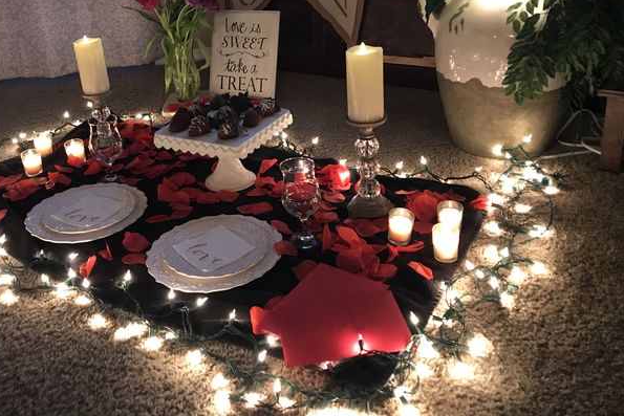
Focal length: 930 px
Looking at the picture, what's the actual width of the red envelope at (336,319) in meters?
0.16
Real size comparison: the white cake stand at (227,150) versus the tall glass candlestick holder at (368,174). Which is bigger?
white cake stand
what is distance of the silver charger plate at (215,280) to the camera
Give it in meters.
1.74
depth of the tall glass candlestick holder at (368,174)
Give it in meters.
1.92
